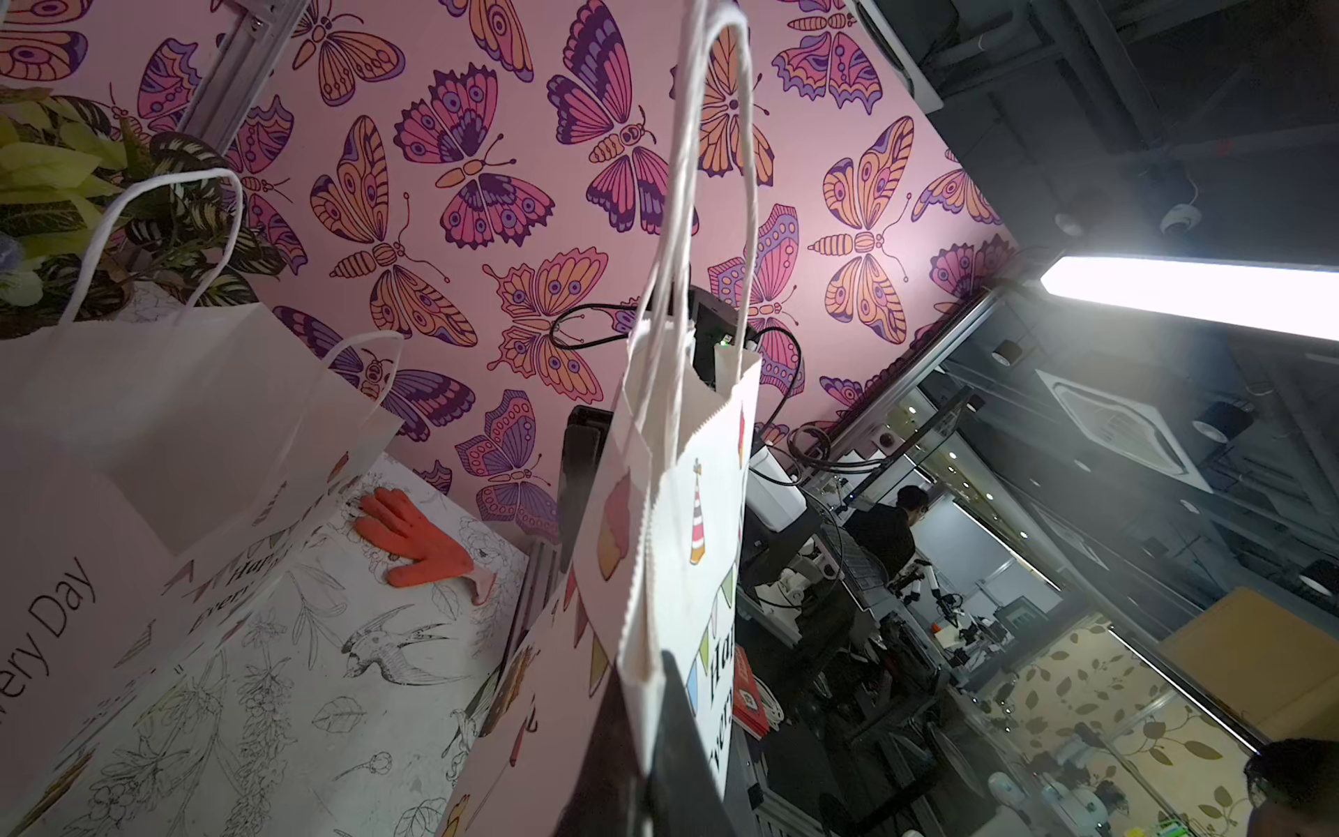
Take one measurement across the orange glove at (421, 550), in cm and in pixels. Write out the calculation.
Real size ≈ 9.7 cm
Edges: (391, 584), (440, 530)
Size in the image = √((440 - 391)² + (584 - 530)²) = 73 px
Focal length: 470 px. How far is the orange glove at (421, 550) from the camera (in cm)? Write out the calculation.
Depth = focal length · real size / size in the image = 470 · 9.7 / 73 = 62.5 cm
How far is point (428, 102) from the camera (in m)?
0.639
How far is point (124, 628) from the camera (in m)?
0.224
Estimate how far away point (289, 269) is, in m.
0.698
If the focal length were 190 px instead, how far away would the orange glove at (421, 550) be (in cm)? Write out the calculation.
Depth = focal length · real size / size in the image = 190 · 9.7 / 73 = 25.2 cm
